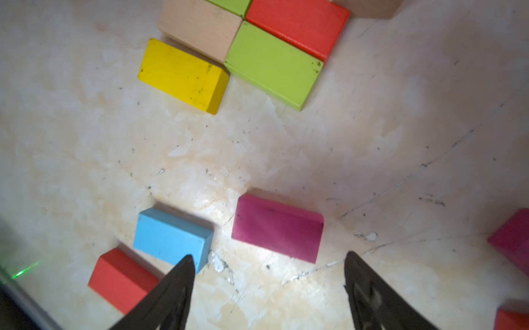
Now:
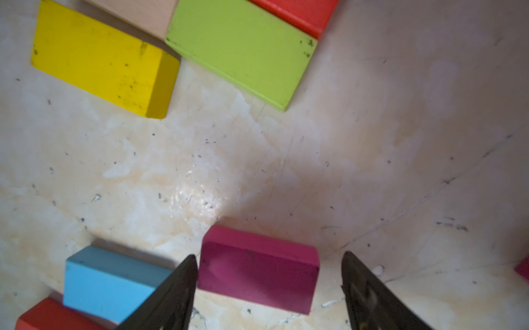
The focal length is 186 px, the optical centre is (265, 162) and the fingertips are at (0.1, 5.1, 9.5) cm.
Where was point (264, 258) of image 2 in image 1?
[282, 215]
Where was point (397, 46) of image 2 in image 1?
[381, 65]
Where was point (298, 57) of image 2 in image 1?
[310, 73]
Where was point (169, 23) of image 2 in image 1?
[227, 52]
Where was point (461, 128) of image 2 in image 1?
[433, 124]
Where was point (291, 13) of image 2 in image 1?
[306, 45]
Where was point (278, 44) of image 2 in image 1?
[297, 64]
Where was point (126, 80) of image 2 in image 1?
[196, 87]
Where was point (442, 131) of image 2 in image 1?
[418, 126]
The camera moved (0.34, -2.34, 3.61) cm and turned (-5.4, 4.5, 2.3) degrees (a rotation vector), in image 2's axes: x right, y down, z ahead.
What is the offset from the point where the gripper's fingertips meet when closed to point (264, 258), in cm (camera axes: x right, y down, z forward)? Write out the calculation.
In image 1: (282, 215)
Lens distortion: small
With the camera's turn undone = (282, 215) rotated by (5.4, -4.5, -2.3) degrees = (269, 196)
Disparity in y = 196 - 258 = -62 px
Pixels from centre = 196 - 162 = 34 px
Depth = (focal length × move down - pixels from centre × move ahead) / disparity = (186 × (-2.34) - 34 × 3.61) / (-62) = (-435.24 - 122.74) / (-62) = -557.98 / (-62) = 9.0 cm
Right of the camera ≈ -0.1 cm
Down from the camera ≈ 4.4 cm
Offset = (right, down, depth) - fingertips = (-0.1, 4.4, 9.0) - (0.1, 5.1, 9.5) = (-0.2, -0.7, -0.5) cm
If I closed now, would that point be between the fingertips? yes
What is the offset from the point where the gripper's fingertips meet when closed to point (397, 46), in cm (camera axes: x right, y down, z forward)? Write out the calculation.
In image 1: (381, 65)
Lens distortion: small
With the camera's turn undone = (381, 65) rotated by (5.4, -4.5, -2.3) degrees = (363, 42)
Disparity in x = 363 - 397 = -34 px
Pixels from centre = 363 - 265 = 98 px
Depth = (focal length × move right - pixels from centre × move ahead) / disparity = (186 × 0.34 - 98 × 3.61) / (-34) = (63.24 - 353.78) / (-34) = -290.54 / (-34) = 8.5 cm
Right of the camera ≈ 6.1 cm
Down from the camera ≈ -5.0 cm
Offset = (right, down, depth) - fingertips = (6.1, -5.0, 8.5) - (0.1, 5.1, 9.5) = (6.0, -10.1, -1.0) cm
If I closed now, would that point be between the fingertips? no
